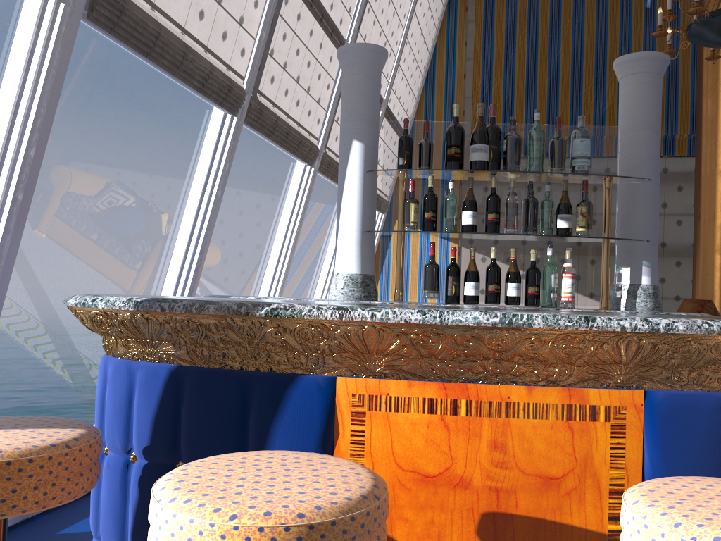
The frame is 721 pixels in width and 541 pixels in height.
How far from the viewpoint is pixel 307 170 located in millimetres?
5289

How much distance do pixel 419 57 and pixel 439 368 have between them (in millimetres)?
6941

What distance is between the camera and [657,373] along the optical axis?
140 centimetres

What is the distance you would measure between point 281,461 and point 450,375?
466mm

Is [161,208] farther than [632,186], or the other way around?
[161,208]

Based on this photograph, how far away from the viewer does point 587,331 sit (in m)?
1.35

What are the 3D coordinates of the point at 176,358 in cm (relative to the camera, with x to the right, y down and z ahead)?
(-49, 20, 155)

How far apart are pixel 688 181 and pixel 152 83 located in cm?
2243

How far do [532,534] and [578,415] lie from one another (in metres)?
0.29

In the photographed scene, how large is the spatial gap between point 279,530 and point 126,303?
86 cm

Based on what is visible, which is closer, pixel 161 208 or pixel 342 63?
pixel 342 63

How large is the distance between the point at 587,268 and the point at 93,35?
25568 mm

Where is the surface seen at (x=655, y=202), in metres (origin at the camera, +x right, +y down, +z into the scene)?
(1.23, -0.33, 2.73)

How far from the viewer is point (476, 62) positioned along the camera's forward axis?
26.0ft

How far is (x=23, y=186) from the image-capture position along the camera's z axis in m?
2.40

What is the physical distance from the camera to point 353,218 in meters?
2.73

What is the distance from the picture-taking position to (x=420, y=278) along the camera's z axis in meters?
2.77

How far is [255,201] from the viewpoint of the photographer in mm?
27145

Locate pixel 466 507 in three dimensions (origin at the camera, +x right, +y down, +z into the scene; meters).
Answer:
(0.21, 0.52, 1.41)

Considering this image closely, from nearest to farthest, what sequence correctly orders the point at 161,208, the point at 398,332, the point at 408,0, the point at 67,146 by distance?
1. the point at 398,332
2. the point at 408,0
3. the point at 67,146
4. the point at 161,208

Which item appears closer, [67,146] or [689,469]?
[689,469]

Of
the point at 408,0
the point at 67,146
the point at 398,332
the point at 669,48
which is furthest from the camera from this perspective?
the point at 67,146

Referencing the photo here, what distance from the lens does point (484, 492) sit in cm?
140
